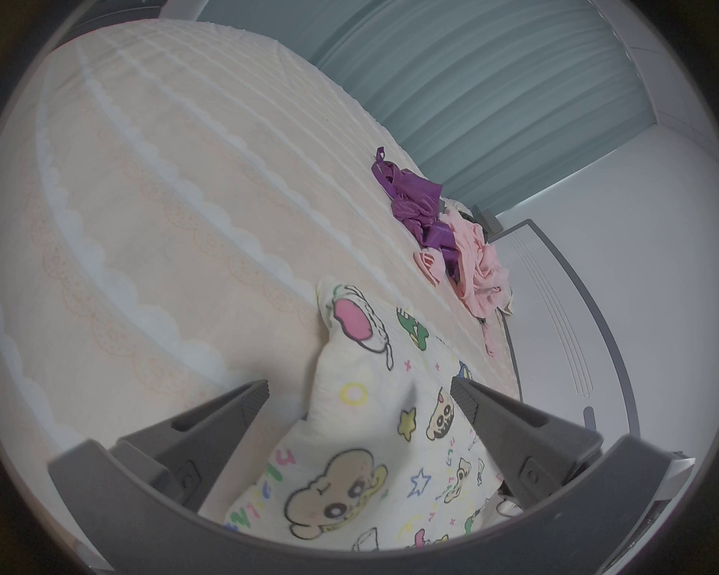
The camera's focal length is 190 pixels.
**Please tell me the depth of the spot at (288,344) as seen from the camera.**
11.5 cm

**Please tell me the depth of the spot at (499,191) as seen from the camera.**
123.0 cm

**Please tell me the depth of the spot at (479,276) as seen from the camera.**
41.2 cm

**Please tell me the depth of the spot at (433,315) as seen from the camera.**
28.0 cm

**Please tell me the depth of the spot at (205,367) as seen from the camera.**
7.7 cm

